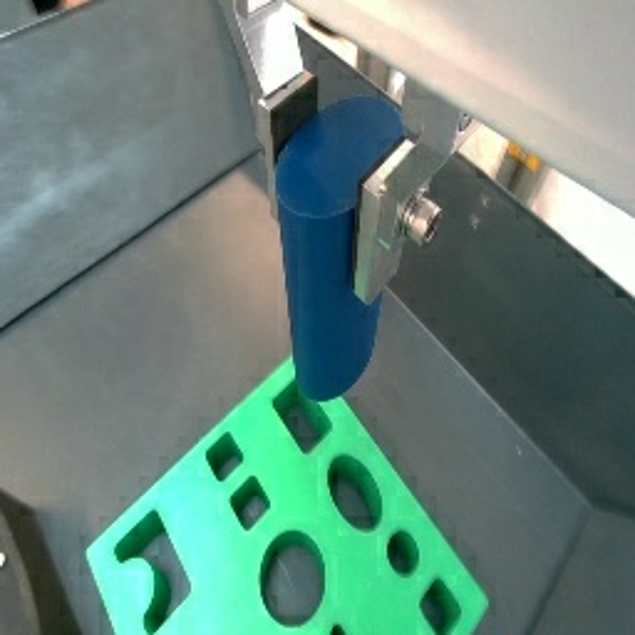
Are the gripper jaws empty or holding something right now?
They're closed on a part and holding it.
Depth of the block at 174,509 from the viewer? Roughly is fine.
320 millimeters.
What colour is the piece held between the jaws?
Dark blue
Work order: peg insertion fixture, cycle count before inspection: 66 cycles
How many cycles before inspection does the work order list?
66 cycles
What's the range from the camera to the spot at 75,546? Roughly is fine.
349 millimeters.
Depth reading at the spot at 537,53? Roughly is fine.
61 millimeters.
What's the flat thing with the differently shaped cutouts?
It's a board with round, oval and rectangular holes, like a peg insertion board.
